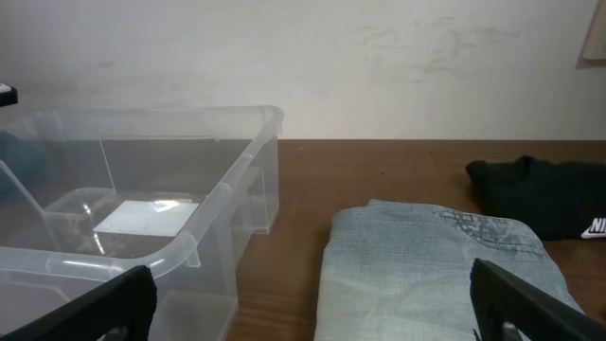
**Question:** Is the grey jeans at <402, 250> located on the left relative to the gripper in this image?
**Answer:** no

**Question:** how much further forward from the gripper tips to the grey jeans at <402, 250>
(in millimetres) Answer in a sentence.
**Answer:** In the gripper's forward direction, the gap from the tips to the grey jeans at <402, 250> measures 146 millimetres.

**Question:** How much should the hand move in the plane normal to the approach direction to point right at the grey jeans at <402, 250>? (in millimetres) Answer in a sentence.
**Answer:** The in-plane displacement from the gripper axis to the grey jeans at <402, 250> amounts to 90 millimetres right and 107 millimetres down.

